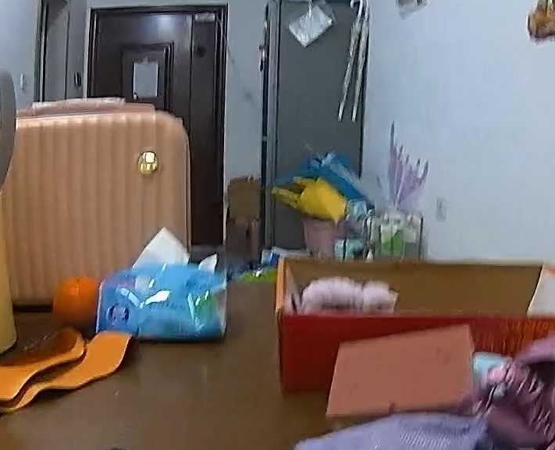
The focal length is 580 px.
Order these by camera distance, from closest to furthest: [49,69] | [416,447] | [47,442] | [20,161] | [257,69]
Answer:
1. [416,447]
2. [47,442]
3. [20,161]
4. [49,69]
5. [257,69]

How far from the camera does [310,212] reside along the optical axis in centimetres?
298.9

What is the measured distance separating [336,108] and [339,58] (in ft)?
0.959

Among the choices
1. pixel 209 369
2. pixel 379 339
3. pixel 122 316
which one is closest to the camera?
pixel 379 339

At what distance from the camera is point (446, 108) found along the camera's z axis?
6.922ft

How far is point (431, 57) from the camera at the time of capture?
2.264 metres

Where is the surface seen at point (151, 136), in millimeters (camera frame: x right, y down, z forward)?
(-147, -107, 672)

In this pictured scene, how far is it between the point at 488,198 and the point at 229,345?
1.418 m

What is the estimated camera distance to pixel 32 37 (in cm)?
324.1

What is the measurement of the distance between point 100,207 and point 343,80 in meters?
2.765

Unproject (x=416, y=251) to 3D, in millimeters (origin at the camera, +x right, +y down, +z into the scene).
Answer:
(565, 103, 2336)

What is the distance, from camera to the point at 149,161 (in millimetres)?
675

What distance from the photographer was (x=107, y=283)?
580mm

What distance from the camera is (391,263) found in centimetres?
66.8

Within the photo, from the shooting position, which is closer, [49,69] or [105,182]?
[105,182]

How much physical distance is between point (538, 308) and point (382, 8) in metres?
2.605

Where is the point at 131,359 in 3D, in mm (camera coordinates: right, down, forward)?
(-141, 125, 535)

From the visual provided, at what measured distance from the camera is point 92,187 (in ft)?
2.185

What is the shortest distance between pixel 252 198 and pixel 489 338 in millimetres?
3917

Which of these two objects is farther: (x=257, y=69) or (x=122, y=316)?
(x=257, y=69)

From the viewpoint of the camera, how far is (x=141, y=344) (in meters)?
0.573

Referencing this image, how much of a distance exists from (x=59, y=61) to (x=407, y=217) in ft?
9.825

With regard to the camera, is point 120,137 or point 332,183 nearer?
point 120,137
